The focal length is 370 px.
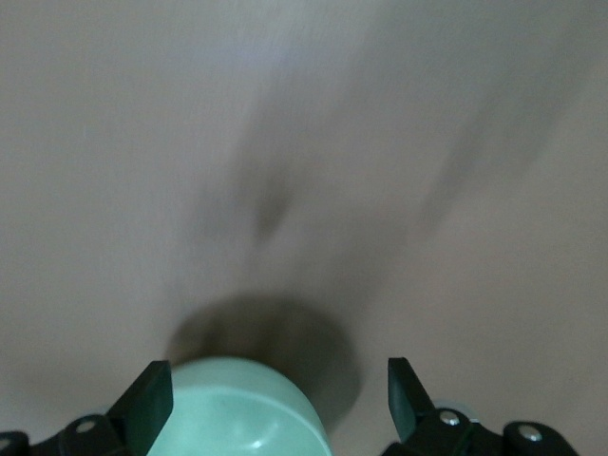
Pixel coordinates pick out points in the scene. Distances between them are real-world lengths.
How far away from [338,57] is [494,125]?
0.306ft

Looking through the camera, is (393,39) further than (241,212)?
No

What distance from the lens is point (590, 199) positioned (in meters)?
0.214

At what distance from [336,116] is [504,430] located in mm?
157

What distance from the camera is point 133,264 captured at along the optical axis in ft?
0.732

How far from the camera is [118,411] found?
113mm

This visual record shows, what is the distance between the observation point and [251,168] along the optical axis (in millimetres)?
206

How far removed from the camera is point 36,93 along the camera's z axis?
7.56 inches

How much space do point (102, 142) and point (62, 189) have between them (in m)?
0.038

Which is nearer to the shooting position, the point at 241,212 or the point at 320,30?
the point at 320,30

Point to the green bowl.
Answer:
(237, 413)

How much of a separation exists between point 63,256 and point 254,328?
12.4 cm

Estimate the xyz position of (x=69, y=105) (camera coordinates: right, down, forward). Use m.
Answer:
(-0.126, -0.066, 0.194)

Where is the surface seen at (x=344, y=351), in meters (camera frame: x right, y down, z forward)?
(0.025, 0.082, 0.245)

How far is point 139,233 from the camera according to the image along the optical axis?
0.712ft

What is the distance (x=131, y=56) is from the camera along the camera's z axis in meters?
0.187

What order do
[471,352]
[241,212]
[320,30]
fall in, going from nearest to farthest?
[320,30] < [241,212] < [471,352]

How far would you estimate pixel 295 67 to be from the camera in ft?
0.624
